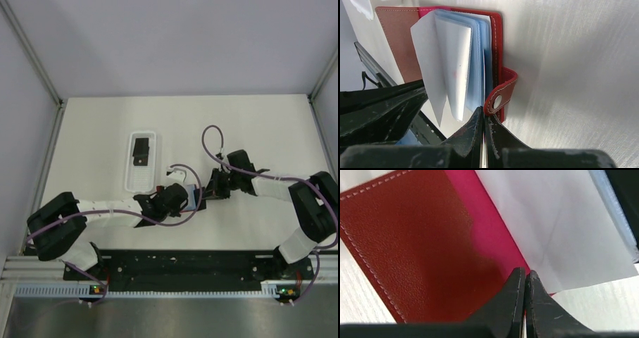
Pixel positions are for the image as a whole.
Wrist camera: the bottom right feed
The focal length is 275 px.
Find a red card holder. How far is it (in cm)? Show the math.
Position in the image: (413, 231)
Opposite edges: (365, 275), (493, 206)
Span in pixels = √((493 - 365)² + (275 - 206)²) = 145 px
Physical span ≈ 7.1 cm
Depth = focal length × physical span / span in pixels = 275 × 7.1 / 145 = 13.5 cm
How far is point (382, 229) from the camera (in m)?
0.12
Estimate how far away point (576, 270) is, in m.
0.14
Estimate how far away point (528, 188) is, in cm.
13.5
